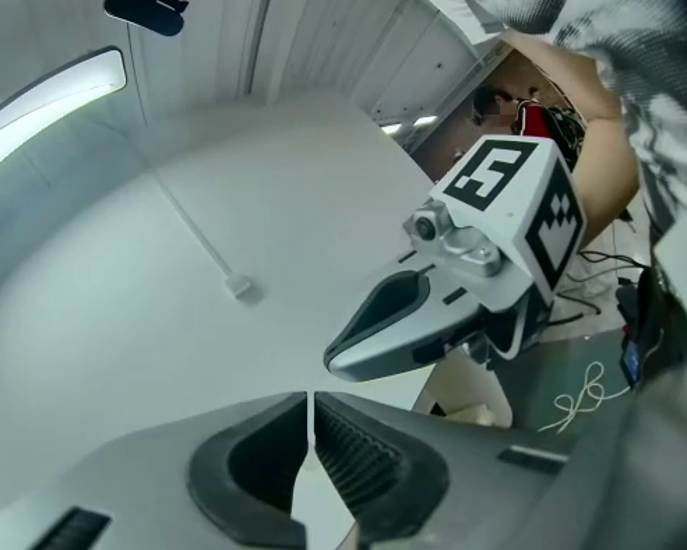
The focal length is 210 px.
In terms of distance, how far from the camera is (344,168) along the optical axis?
4.732 feet

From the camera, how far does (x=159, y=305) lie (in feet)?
2.195

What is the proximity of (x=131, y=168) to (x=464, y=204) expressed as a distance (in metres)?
1.464

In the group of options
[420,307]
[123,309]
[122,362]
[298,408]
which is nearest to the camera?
[298,408]

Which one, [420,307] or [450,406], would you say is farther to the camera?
[450,406]

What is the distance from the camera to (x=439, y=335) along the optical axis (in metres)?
0.109

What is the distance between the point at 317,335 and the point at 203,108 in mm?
1709

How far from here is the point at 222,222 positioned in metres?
0.908

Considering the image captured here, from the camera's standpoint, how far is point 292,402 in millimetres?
86

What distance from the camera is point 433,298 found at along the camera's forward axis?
0.126 meters

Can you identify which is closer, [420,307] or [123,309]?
[420,307]

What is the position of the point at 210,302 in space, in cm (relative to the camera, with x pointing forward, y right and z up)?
(77.7, -56.3, -11.5)

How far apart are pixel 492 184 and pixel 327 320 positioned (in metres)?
0.960

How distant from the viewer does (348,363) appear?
123 millimetres

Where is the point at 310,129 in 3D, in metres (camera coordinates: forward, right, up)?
(1.440, -0.217, 1.132)

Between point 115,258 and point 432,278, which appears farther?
point 115,258

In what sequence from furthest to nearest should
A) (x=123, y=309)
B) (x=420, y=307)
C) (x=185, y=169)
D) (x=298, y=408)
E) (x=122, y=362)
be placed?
(x=185, y=169), (x=123, y=309), (x=122, y=362), (x=420, y=307), (x=298, y=408)

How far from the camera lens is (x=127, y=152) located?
73.9 cm

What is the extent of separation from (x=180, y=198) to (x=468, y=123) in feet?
17.981

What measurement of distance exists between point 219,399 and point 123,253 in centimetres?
79.3

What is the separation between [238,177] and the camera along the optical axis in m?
1.022

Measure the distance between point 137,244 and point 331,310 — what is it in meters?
0.991

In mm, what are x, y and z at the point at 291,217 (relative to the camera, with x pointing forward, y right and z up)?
(1099, -278, 318)
